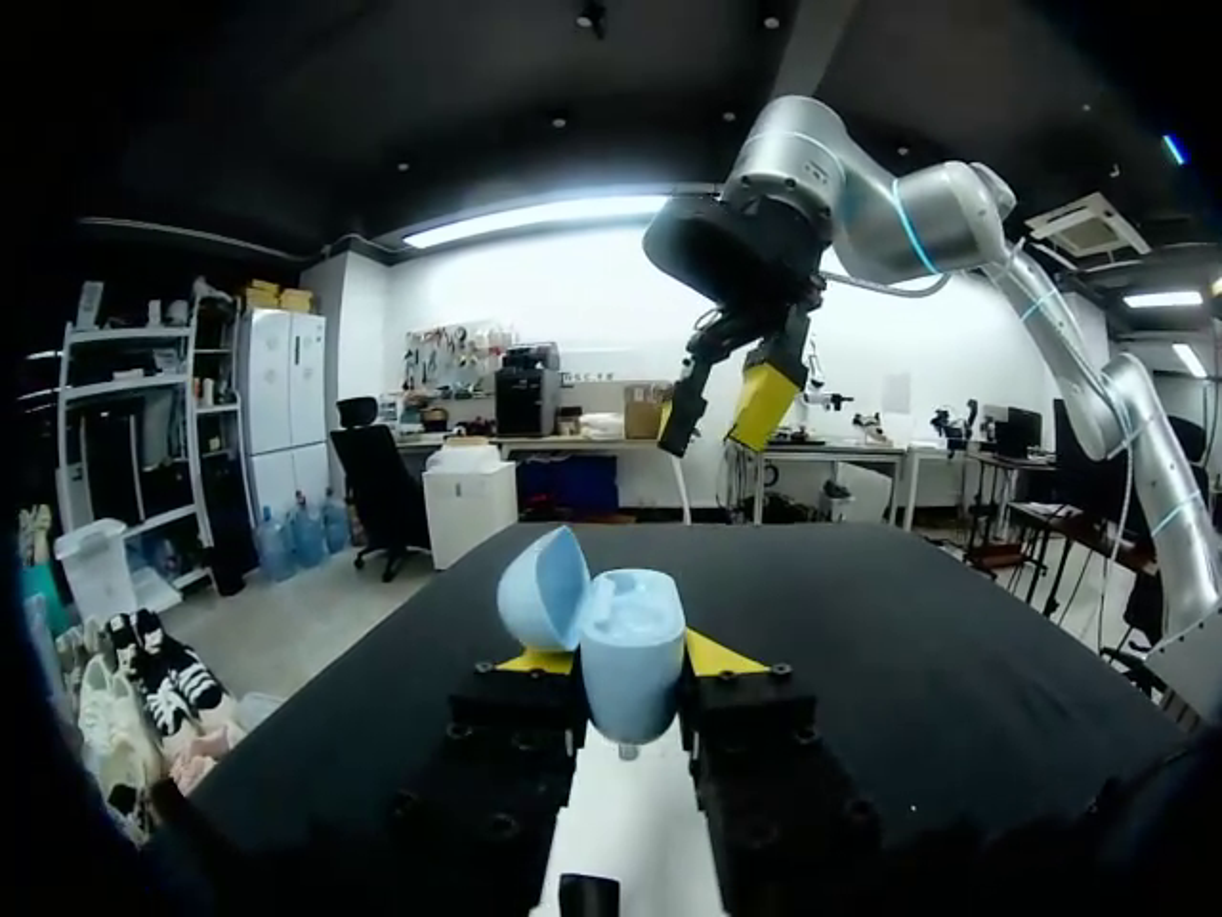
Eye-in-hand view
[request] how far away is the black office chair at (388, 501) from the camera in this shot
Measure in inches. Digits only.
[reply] 80.6
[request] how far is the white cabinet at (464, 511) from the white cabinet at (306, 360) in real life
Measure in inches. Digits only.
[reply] 81.9
